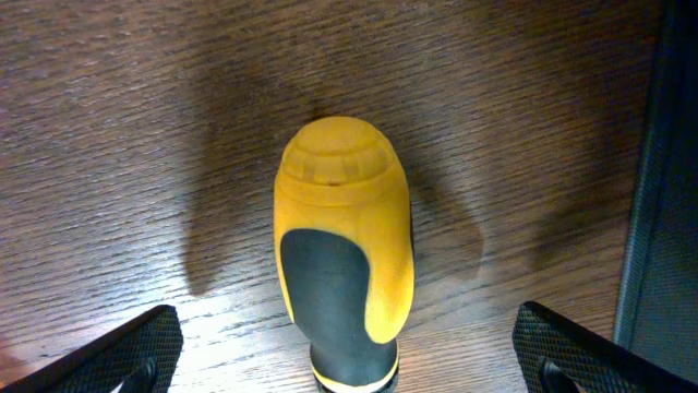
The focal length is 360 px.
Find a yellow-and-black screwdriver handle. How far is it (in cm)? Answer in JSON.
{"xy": [343, 229], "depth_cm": 6.2}
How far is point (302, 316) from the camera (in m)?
0.07
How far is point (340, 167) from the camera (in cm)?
6.0
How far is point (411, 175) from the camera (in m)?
0.09
